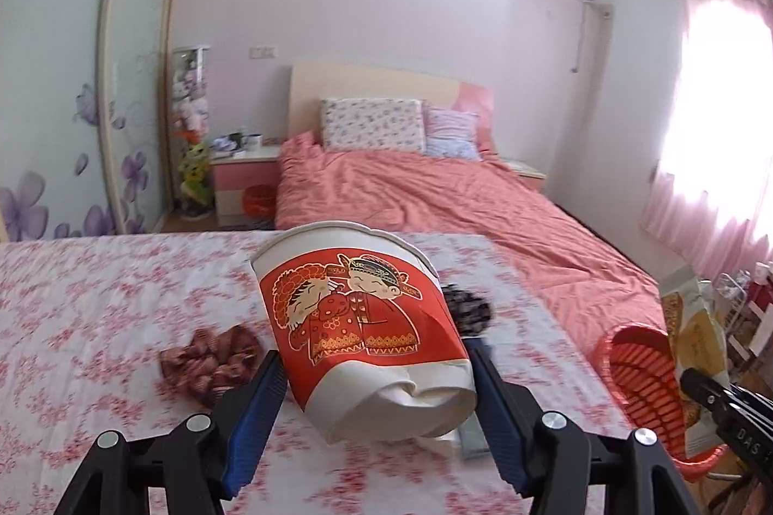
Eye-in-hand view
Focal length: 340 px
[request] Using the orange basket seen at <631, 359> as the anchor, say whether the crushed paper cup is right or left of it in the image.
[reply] left
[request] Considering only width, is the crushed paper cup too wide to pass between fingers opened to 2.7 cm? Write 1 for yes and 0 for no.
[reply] 1
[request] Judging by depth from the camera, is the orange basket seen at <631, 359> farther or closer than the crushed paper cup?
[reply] farther
